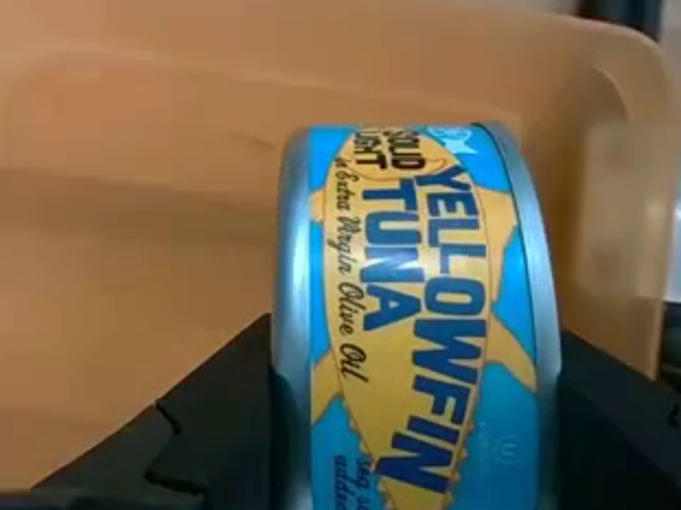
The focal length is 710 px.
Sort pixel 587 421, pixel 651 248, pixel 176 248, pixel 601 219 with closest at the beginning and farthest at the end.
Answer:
pixel 587 421 → pixel 651 248 → pixel 601 219 → pixel 176 248

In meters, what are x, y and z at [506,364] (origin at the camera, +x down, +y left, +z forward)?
(0.013, -0.019, 0.084)

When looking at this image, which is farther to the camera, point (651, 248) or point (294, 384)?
point (651, 248)

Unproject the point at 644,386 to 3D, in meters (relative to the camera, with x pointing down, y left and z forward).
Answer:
(0.014, -0.034, 0.079)

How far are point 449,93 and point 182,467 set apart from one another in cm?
18.5

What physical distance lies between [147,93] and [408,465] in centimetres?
16.6

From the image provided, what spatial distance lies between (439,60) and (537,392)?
0.163 meters

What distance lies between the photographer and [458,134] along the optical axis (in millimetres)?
104

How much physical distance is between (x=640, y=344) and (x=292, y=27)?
13.6cm

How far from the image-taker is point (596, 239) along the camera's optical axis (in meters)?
0.200

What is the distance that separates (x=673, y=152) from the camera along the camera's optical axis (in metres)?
0.173

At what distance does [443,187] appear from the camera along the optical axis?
0.306 ft

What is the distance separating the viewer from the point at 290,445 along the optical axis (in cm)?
8.4

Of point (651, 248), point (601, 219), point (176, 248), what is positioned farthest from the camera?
point (176, 248)

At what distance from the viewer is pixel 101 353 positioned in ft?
0.710

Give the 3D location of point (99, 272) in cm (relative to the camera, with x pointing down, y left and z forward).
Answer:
(0.5, 7.3, 21.6)

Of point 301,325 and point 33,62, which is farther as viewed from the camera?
point 33,62

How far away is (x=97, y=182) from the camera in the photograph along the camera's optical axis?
8.48 inches

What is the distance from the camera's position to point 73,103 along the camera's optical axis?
214mm

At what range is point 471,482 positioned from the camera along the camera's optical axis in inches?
3.28

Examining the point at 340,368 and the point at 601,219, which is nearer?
the point at 340,368

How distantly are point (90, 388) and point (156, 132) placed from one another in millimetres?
80

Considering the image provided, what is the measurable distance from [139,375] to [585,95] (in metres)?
0.152
